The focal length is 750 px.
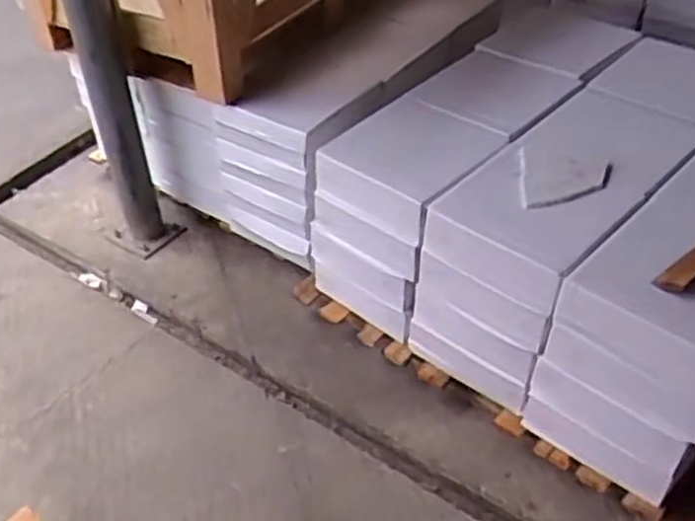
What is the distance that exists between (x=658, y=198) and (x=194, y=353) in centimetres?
116.9

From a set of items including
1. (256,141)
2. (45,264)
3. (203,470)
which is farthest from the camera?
(45,264)

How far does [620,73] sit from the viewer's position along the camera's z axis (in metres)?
2.156

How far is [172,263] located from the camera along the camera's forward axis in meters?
2.331

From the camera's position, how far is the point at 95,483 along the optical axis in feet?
5.530

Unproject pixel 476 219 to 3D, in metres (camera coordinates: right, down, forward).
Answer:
(0.264, -0.083, 1.609)

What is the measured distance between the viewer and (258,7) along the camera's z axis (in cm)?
203.5

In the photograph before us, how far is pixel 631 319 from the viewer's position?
1418 mm

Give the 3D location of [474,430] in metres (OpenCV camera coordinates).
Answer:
(0.300, 0.409, 1.818)

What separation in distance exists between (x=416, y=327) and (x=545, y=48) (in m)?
0.935

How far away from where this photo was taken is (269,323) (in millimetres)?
2051

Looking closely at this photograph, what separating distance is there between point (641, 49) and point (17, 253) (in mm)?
2004

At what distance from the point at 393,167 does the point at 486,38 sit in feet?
2.456

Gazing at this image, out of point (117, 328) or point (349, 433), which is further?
point (117, 328)

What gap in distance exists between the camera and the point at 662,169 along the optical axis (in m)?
1.784

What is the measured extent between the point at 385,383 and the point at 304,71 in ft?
3.097

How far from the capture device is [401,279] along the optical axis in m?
1.833

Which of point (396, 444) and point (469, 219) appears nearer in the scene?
point (469, 219)

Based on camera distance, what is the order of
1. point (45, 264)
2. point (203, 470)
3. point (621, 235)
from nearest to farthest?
point (621, 235), point (203, 470), point (45, 264)

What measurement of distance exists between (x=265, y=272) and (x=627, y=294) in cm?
113.8

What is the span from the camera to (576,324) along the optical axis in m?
1.510

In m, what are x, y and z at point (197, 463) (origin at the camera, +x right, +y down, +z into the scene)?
(-0.355, 0.481, 1.735)

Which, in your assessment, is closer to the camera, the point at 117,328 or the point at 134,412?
the point at 134,412
